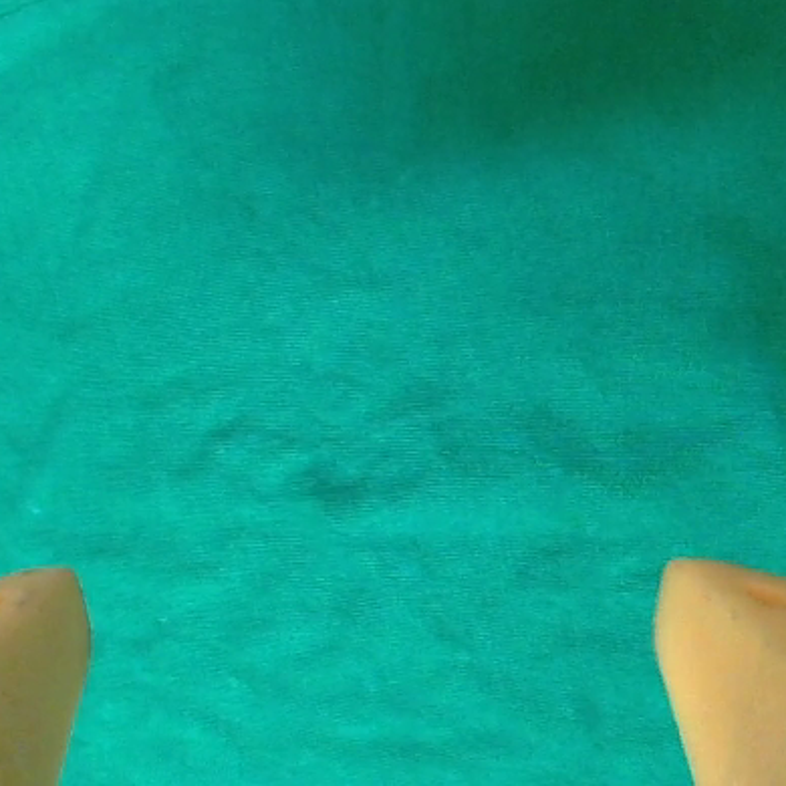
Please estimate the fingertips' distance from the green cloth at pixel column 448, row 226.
roughly 7.3cm
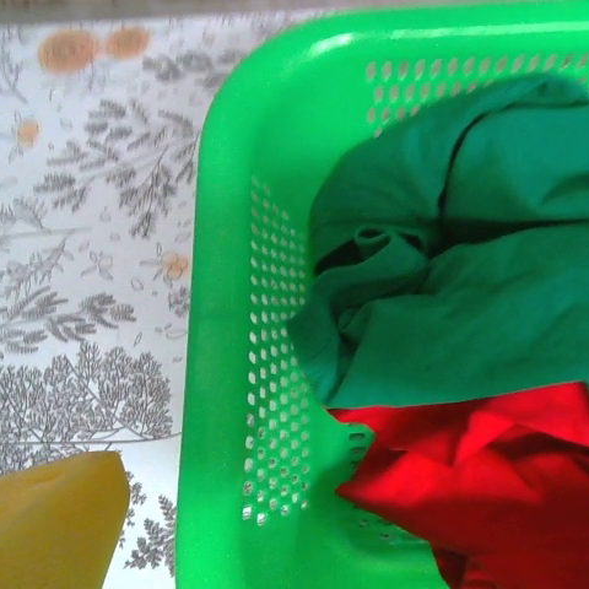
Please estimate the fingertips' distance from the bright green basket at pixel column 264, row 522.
roughly 9.2cm
